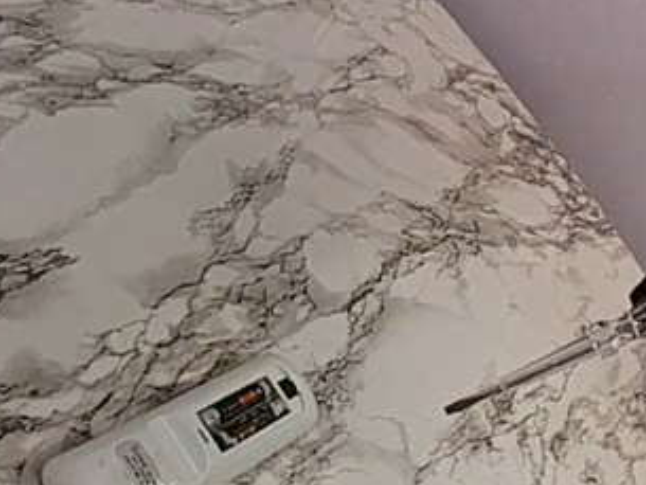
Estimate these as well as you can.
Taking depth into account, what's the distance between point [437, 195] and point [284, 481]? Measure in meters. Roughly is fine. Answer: 0.28 m
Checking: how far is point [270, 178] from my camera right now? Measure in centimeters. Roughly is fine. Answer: It's about 46 cm away.
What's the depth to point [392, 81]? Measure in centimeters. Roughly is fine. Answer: Roughly 62 cm from the viewpoint.
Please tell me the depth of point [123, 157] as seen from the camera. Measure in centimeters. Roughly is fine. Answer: The depth is 40 cm.
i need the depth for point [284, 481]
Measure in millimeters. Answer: The depth is 336 mm.
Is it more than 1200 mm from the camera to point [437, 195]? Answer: no
